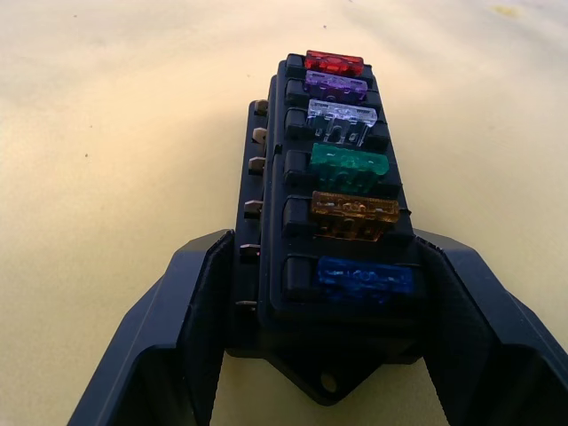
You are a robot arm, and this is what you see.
How much more distant than the black fuse box seen at (x=341, y=232) is pixel (x=107, y=178)? Tell me briefly.
=> 1.6 inches, approximately.
In the actual world, the black fuse box seen at (x=341, y=232) is how far from pixel (x=361, y=81)? Tell me briefly.
=> roughly 2.4 inches
What is the depth value of pixel (x=385, y=264)? Tell me briefly.
=> 3.2 inches, roughly.
Between pixel (x=215, y=249) and pixel (x=361, y=81), which is nearer the lens? Answer in a sentence.
=> Pixel (x=215, y=249) is closer.
distance camera pixel (x=36, y=390)
Answer in a sentence.
=> I'd estimate 3.2 inches.
What's the distance from my viewpoint to pixel (x=308, y=407)? Tell me briefly.
=> Close to 3.4 inches.
How far into the scene is pixel (x=34, y=390), counting from the camera? Answer in a sentence.
=> It's roughly 3.2 inches from the lens.
